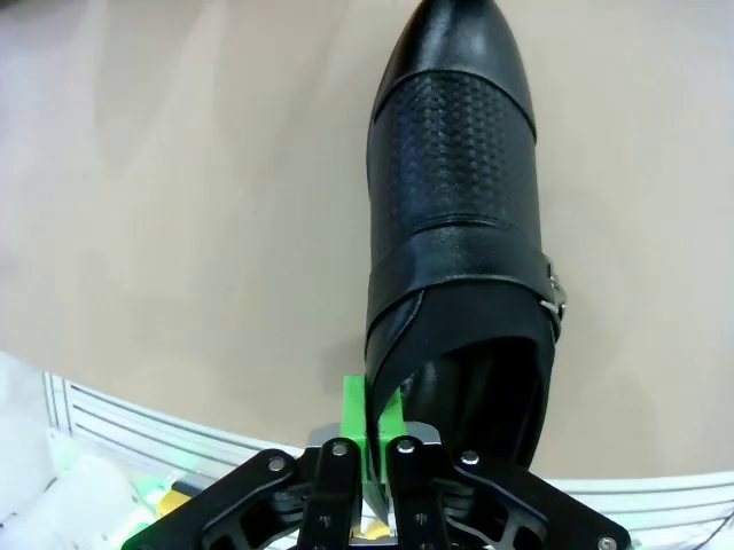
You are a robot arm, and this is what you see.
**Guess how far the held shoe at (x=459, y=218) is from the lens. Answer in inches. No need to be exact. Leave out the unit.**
5

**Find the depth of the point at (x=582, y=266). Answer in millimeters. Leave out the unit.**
218

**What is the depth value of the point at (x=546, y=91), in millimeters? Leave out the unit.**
207

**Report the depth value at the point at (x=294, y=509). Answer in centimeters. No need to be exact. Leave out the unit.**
10

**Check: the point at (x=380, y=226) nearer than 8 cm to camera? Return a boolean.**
False

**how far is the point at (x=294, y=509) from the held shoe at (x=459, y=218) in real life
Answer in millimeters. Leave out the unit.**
101

